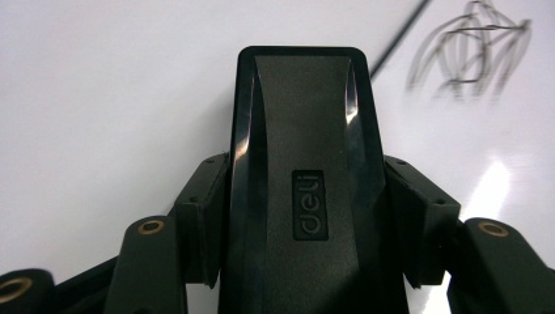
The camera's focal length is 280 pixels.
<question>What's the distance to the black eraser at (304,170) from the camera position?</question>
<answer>Approximately 0.080m.</answer>
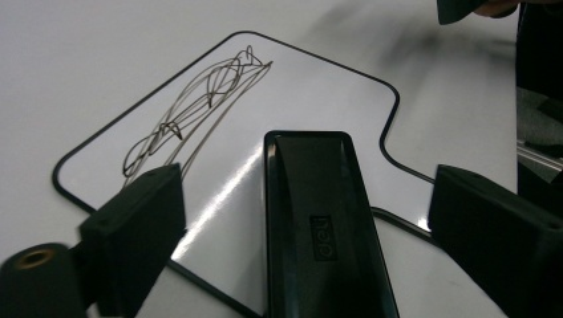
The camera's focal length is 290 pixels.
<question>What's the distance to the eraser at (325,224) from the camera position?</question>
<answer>Approximately 0.126m.</answer>
